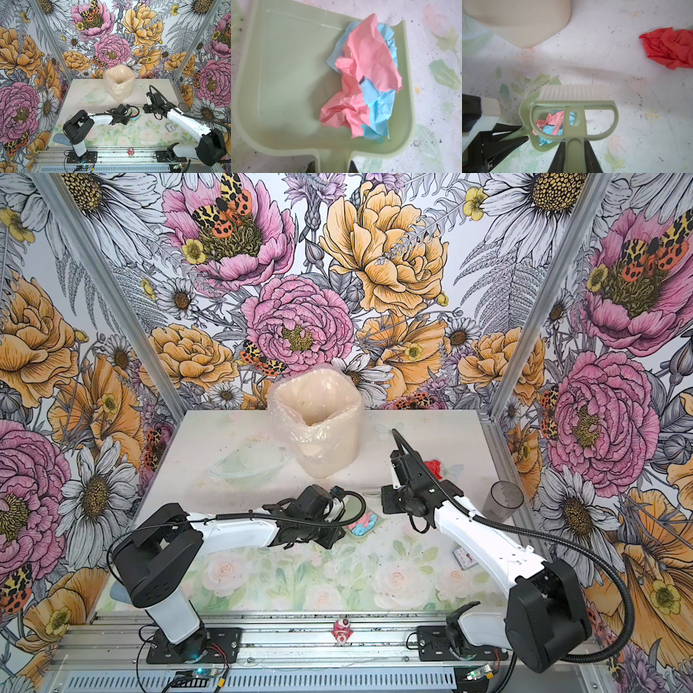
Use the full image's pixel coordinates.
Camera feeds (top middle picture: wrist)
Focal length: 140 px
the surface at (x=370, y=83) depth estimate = 11.1 centimetres
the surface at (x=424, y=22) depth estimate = 17.7 centimetres
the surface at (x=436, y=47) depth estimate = 18.0 centimetres
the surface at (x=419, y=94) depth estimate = 16.2 centimetres
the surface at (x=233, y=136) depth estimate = 9.1 centimetres
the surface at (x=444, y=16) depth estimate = 19.2 centimetres
